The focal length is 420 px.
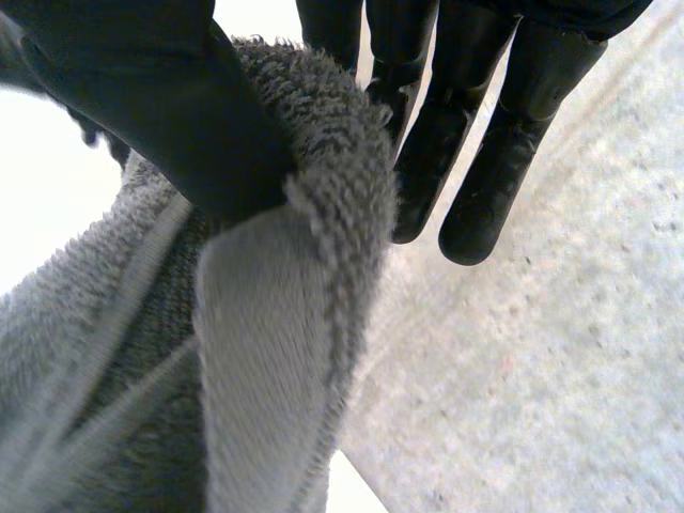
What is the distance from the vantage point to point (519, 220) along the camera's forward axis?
0.66m

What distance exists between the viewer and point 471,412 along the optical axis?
2.045 ft

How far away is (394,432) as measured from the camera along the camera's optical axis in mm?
666

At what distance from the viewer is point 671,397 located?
1.720 ft

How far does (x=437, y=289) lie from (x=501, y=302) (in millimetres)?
101

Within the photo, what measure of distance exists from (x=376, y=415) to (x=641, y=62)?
678mm

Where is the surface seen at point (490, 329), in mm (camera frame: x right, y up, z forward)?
(231, -117, 639)

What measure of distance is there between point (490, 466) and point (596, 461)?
0.14m

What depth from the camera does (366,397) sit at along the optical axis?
70.0 centimetres

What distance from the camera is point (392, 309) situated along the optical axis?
2.346 feet

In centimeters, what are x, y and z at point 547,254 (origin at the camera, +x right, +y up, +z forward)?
(31.4, -0.3, 62.7)

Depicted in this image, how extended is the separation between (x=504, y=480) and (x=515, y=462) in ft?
0.10

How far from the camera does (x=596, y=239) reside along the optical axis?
602 millimetres

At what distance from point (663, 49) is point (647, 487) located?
23.84 inches

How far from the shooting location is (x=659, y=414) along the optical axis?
20.70 inches

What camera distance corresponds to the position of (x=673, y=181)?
0.57 meters

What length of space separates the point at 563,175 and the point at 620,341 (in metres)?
0.25

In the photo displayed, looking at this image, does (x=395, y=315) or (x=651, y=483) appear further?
(x=395, y=315)

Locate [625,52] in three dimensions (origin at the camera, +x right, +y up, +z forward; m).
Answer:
(0.439, 0.306, 0.637)
